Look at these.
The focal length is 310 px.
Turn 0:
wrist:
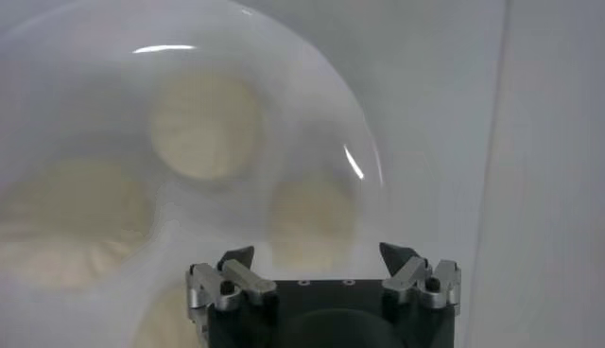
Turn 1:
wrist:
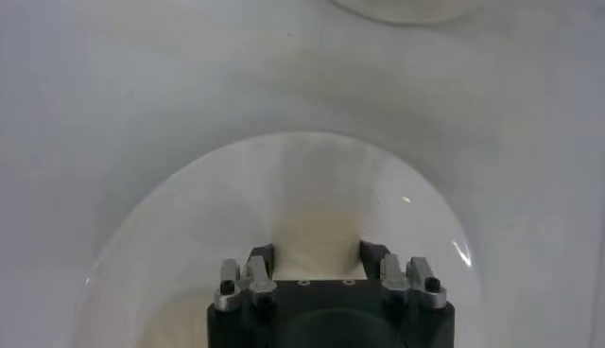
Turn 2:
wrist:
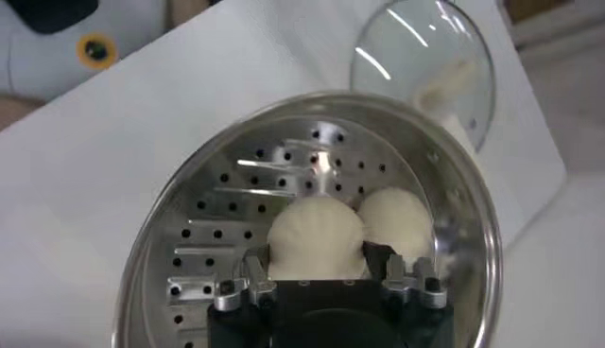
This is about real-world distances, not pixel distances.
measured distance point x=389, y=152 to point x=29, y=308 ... 41 centimeters
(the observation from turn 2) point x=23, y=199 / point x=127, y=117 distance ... 13 centimeters
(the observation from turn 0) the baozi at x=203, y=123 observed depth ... 24 centimeters
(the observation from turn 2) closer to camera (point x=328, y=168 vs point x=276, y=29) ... Point x=328, y=168
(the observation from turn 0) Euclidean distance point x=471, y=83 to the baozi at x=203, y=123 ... 32 centimeters
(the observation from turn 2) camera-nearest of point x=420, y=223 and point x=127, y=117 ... Point x=420, y=223
